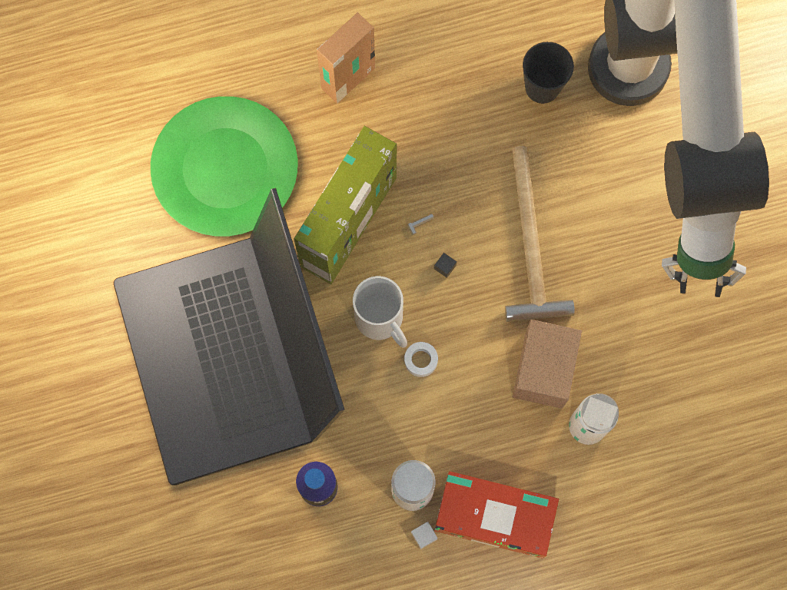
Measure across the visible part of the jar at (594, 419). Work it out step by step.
Physical span: about 5.8 cm
Opposite edges: (580, 405), (607, 432)
Span in the image = sqrt((607 - 580)^2 + (432 - 405)^2) = 38 px
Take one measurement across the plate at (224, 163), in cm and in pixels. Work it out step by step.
Physical span: about 24.3 cm
Opposite edges: (165, 209), (280, 120)
Span in the image = sqrt((280 - 165)^2 + (209 - 120)^2) = 145 px
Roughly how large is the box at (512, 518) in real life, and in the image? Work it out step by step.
Physical span: about 17.5 cm
Opposite edges: (441, 501), (552, 528)
Span in the image = sqrt((552 - 441)^2 + (528 - 501)^2) = 114 px
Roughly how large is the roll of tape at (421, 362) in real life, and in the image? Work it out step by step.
Physical span: about 5.6 cm
Opposite edges: (421, 342), (421, 376)
Span in the image = 376 - 342 = 34 px
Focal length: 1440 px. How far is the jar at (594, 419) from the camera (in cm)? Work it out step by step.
Depth = focal length * physical span / span in the image = 1440 * 5.8 / 38 = 219.8 cm
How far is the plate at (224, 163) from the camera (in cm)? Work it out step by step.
Depth = focal length * physical span / span in the image = 1440 * 24.3 / 145 = 241.3 cm
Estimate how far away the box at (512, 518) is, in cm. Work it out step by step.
Depth = focal length * physical span / span in the image = 1440 * 17.5 / 114 = 221.1 cm
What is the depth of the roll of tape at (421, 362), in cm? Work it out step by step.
Depth = focal length * physical span / span in the image = 1440 * 5.6 / 34 = 237.2 cm
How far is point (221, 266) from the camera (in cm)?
236.1
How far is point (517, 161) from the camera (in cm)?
239.2
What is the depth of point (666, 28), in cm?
222.9
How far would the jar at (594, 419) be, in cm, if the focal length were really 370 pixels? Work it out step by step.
Depth = focal length * physical span / span in the image = 370 * 5.8 / 38 = 56.5 cm
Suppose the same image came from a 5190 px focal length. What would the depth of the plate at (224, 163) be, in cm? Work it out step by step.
Depth = focal length * physical span / span in the image = 5190 * 24.3 / 145 = 869.8 cm
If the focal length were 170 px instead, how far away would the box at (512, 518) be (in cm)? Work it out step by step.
Depth = focal length * physical span / span in the image = 170 * 17.5 / 114 = 26.1 cm
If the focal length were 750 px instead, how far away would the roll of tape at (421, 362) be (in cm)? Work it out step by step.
Depth = focal length * physical span / span in the image = 750 * 5.6 / 34 = 123.5 cm
